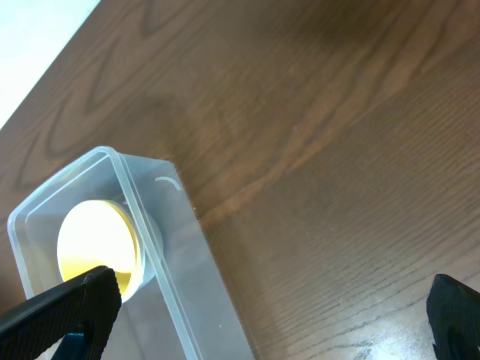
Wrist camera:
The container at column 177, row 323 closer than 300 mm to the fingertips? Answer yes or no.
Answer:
Yes
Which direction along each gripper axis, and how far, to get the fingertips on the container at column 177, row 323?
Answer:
Left: 78 mm, down: 154 mm, forward: 126 mm
